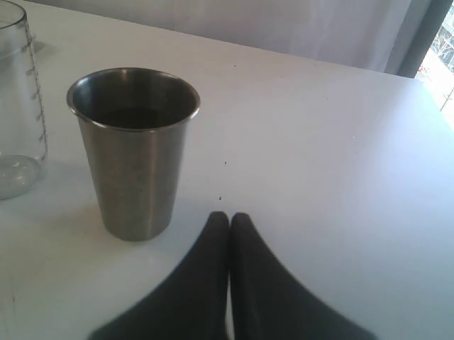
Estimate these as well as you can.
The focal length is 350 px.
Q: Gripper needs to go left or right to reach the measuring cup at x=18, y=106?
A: Left
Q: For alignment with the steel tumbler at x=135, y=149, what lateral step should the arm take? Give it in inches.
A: 2.3 inches left
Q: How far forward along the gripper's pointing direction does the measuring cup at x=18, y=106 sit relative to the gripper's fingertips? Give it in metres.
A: 0.175 metres
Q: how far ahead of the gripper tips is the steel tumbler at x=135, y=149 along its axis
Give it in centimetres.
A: 10.9 centimetres
